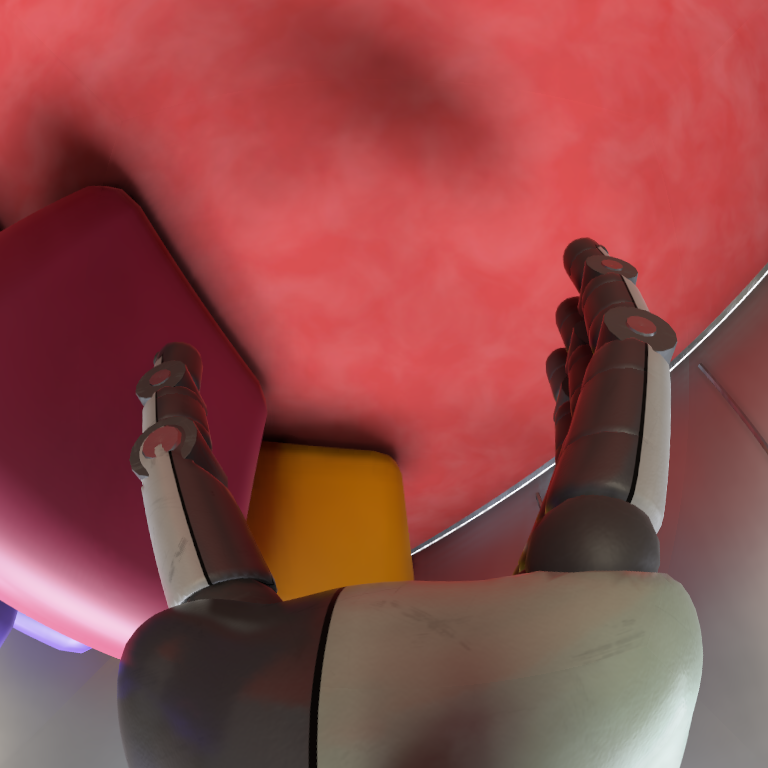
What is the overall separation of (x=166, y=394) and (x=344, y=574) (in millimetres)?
191

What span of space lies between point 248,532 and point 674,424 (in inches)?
14.85

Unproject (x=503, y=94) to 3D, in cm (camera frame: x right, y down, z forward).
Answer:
(6.7, -16.3, 16.9)

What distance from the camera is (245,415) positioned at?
0.778 feet

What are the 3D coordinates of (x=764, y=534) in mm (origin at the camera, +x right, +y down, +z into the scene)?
(296, 117, 182)

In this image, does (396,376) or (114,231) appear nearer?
(114,231)

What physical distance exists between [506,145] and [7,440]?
27.1 centimetres

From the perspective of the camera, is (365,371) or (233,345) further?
(365,371)

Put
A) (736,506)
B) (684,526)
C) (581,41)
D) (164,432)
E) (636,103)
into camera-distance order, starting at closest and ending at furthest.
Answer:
(164,432) < (581,41) < (636,103) < (736,506) < (684,526)

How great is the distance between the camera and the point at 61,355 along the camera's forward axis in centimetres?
11.3

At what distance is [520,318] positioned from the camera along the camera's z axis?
268 mm

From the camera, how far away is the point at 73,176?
17.1 cm

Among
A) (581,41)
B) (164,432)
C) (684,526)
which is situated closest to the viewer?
(164,432)

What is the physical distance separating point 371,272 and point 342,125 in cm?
9.4

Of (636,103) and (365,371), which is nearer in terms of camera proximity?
(636,103)

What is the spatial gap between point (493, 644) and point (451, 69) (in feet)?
0.78

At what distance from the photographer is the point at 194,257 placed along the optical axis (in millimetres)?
222

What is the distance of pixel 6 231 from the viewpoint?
0.10m

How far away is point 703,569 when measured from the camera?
21.4cm

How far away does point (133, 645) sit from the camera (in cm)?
3.6

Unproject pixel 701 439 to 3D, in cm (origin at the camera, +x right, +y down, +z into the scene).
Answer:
(28.7, 5.0, 26.7)

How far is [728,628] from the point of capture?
0.17m

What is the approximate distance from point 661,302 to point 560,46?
21.5 cm
